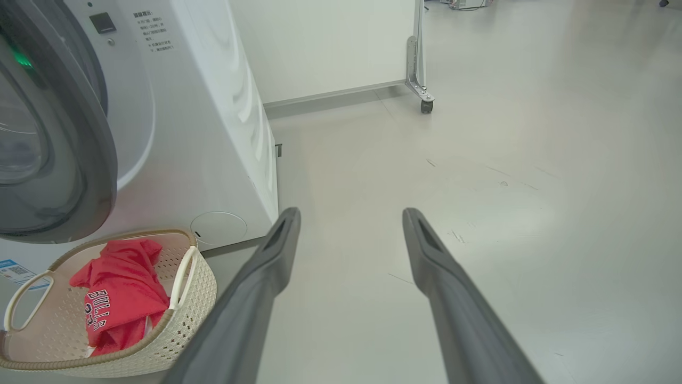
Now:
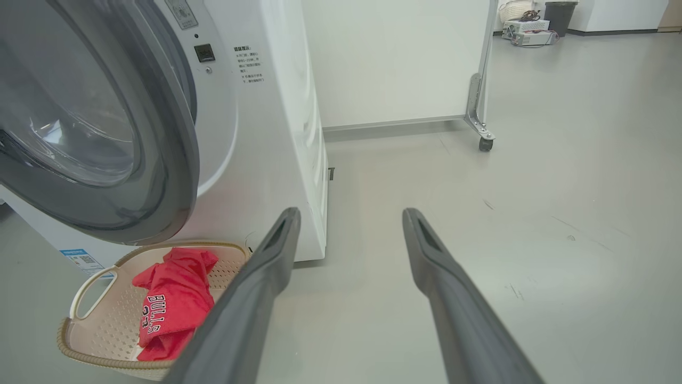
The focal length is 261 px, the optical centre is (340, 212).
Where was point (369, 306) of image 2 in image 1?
[325, 272]
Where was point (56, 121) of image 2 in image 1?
out of view
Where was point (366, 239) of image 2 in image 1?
[319, 210]
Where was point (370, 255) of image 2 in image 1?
[323, 225]
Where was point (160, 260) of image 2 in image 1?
[96, 256]
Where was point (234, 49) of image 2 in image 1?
[134, 15]
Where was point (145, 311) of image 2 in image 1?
[87, 309]
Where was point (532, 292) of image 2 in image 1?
[471, 237]
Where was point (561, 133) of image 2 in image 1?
[495, 90]
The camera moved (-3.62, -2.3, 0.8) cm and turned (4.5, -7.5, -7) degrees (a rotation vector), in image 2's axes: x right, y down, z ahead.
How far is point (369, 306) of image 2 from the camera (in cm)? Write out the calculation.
In image 1: (325, 272)
Lens distortion: small
Corrected for the turn = (325, 272) rotated by (-4.5, 7.5, 7) degrees = (351, 294)
Parallax in x = 351 - 369 = -18 px
Pixels from centre = 351 - 340 = 11 px
Depth = (focal length * move right - pixels from centre * move ahead) / parallax = (261 * (-3.62) - 11 * 0.8) / (-18) = (-944.82 - 8.8) / (-18) = -953.62 / (-18) = 53.0 cm
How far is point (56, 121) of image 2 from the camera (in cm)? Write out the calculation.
In image 1: out of view, so can't triangulate
Estimated depth ≈ 40.1 cm
